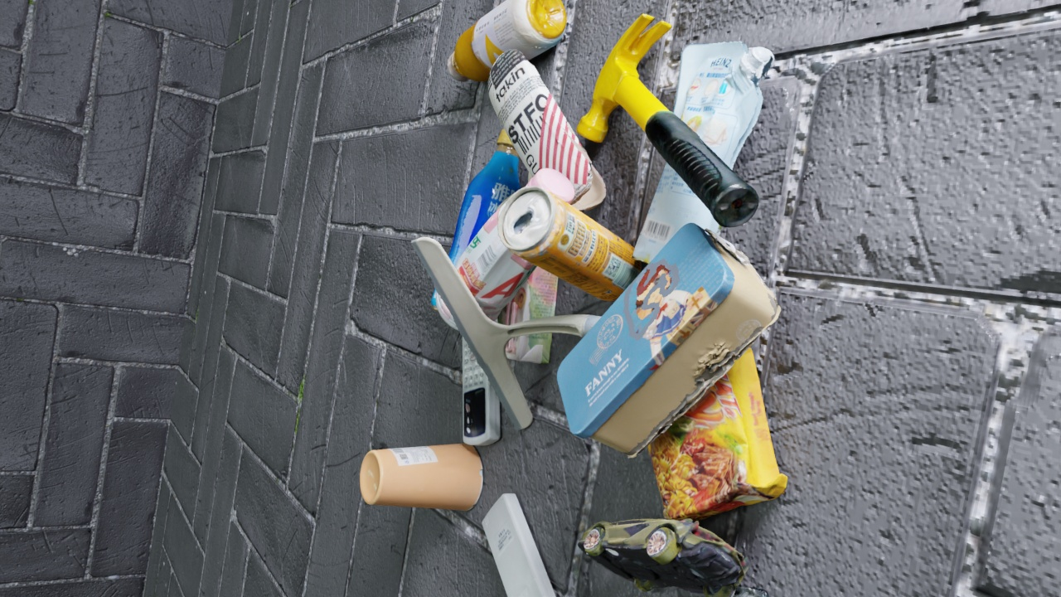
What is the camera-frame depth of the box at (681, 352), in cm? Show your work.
Opposite edges: (746, 257), (576, 436)
Real size parallel to the image plane ≈ 18.4 cm
Size in pixels = sqrt((746 - 576)^2 + (436 - 257)^2) = 247 px
Focal length ≈ 760 px
Depth = focal length * real size / size in pixels = 760 * 18.4 / 247 = 56.6 cm
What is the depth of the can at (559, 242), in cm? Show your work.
Opposite edges: (500, 206), (634, 279)
Real size parallel to the image plane ≈ 13.0 cm
Size in pixels = sqrt((634 - 500)^2 + (279 - 206)^2) = 153 px
Depth = focal length * real size / size in pixels = 760 * 13.0 / 153 = 64.6 cm
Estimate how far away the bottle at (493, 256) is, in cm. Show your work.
Opposite edges: (565, 177), (448, 324)
Real size parallel to the image plane ≈ 18.0 cm
Size in pixels = sqrt((565 - 448)^2 + (324 - 177)^2) = 188 px
Depth = focal length * real size / size in pixels = 760 * 18.0 / 188 = 72.8 cm
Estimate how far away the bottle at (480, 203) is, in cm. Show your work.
Opposite edges: (514, 150), (449, 257)
Real size parallel to the image plane ≈ 14.2 cm
Size in pixels = sqrt((514 - 449)^2 + (257 - 150)^2) = 125 px
Depth = focal length * real size / size in pixels = 760 * 14.2 / 125 = 86.3 cm
